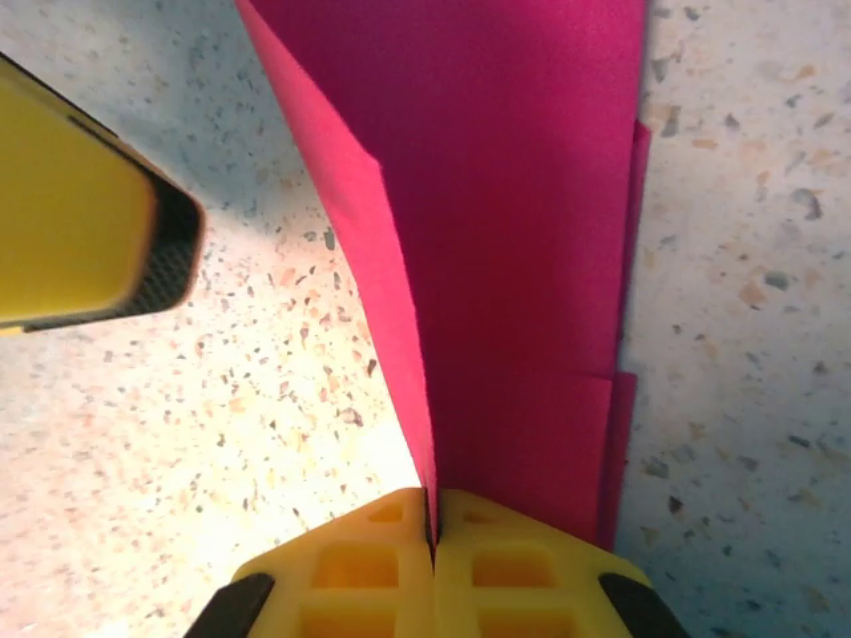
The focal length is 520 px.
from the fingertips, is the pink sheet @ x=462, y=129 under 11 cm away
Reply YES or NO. YES
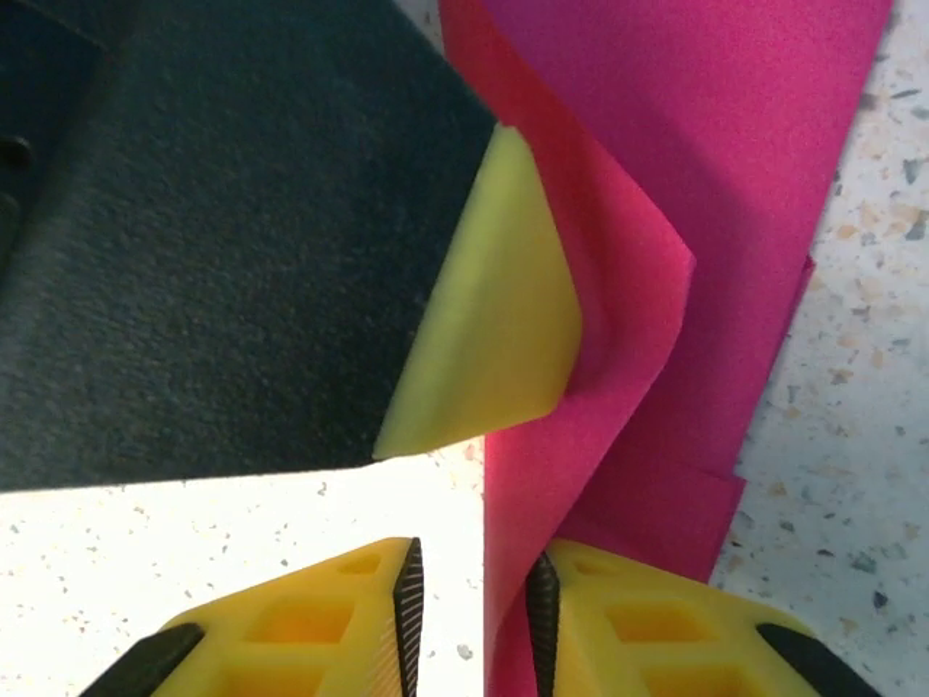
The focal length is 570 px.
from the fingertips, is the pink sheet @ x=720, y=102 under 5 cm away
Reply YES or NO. NO
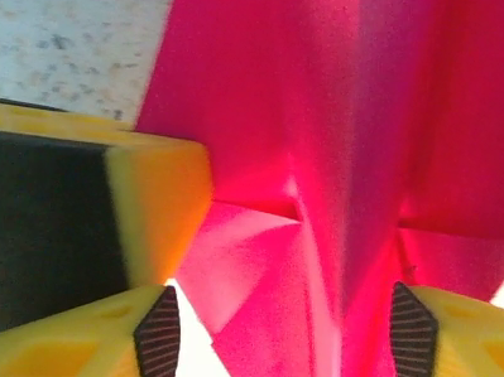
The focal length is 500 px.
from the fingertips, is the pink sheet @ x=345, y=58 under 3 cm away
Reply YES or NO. NO
